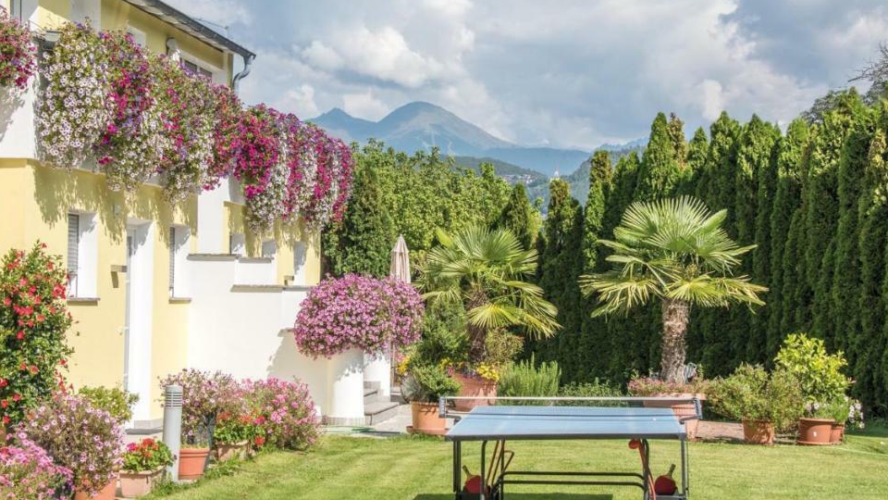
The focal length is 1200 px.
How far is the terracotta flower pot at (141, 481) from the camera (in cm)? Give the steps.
Edges: (118, 479), (162, 476)
Actual span ≈ 42.0 cm
Span in the image = √((162 − 118)² + (479 − 476)²) = 44 px
Depth = focal length × actual span / span in the image = 1200 × 42.0 / 44 = 1145.5 cm
